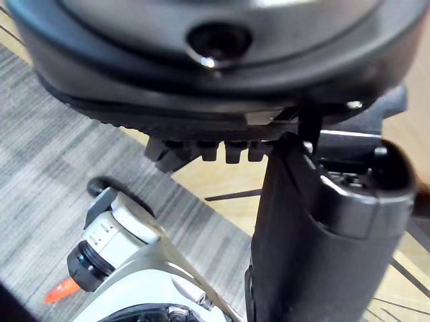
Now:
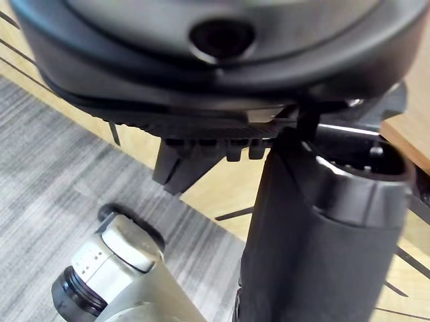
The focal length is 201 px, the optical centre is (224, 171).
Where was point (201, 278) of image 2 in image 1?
[188, 252]
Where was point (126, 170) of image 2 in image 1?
[117, 143]
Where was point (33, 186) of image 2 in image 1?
[21, 153]
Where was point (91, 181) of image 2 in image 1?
[80, 152]
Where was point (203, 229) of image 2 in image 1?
[192, 208]
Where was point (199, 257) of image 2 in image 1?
[186, 233]
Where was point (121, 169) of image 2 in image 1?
[112, 142]
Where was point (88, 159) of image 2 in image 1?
[77, 129]
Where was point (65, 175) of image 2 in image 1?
[53, 144]
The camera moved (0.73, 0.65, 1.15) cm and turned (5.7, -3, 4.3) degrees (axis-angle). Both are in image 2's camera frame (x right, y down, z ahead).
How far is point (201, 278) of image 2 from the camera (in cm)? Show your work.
In image 1: (188, 252)
Lens distortion: small
With the camera's turn undone = (188, 252) rotated by (-5.7, 3, -4.3) degrees = (204, 278)
Parallax in x = 204 − 201 = 3 px, too small to triangulate
Estimated depth ≈ 65.4 cm
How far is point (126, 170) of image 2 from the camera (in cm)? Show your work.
In image 1: (117, 143)
Lens distortion: small
With the camera's turn undone = (117, 143) rotated by (-5.7, 3, -4.3) degrees = (130, 171)
Parallax in x = 130 − 126 = 4 px, too small to triangulate
Estimated depth ≈ 64.3 cm
